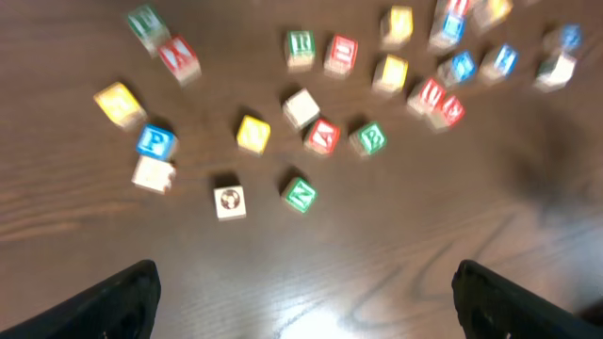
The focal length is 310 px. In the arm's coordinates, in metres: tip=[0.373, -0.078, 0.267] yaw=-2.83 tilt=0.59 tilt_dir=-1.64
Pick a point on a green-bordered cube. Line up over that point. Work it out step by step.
Green-bordered cube: at (300, 194)
Spot straight below the gripper: (246, 216)
Gap right in the picture ≈ 0.057 m
Gap up in the picture ≈ 0.028 m
Picture right, in the arm's axes = (cos(yaw), sin(yaw)) = (cos(-2.83), sin(-2.83)) = (-0.952, -0.307)
Picture up, in the arm's axes = (-sin(yaw), cos(yaw)) = (0.307, -0.952)
Move = gap right × picture right + gap up × picture up = 0.057 × (-0.952, -0.307) + 0.028 × (0.307, -0.952) = (-0.046, -0.044) m
New position = tip + move = (0.373, -0.078) + (-0.046, -0.044) = (0.327, -0.122) m
Length of the move = √((-0.046)² + (-0.044)²) = 0.064 m
Lined up before the move (within 0.02 m)? 0.064 ≥ 0.02, so no
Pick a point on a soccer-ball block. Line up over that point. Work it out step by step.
Soccer-ball block: at (300, 107)
Spot straight below the gripper: (246, 216)
Gap right in the picture ≈ 0.055 m
Gap up in the picture ≈ 0.126 m
Picture right, in the arm's axes = (cos(yaw), sin(yaw)) = (cos(-2.83), sin(-2.83)) = (-0.952, -0.307)
Picture up, in the arm's axes = (-sin(yaw), cos(yaw)) = (0.307, -0.952)
Move = gap right × picture right + gap up × picture up = 0.055 × (-0.952, -0.307) + 0.126 × (0.307, -0.952) = (-0.014, -0.137) m
New position = tip + move = (0.373, -0.078) + (-0.014, -0.137) = (0.359, -0.215) m
Length of the move = √((-0.014)² + (-0.137)²) = 0.138 m
Lined up before the move (within 0.02 m)? 0.138 ≥ 0.02, so no
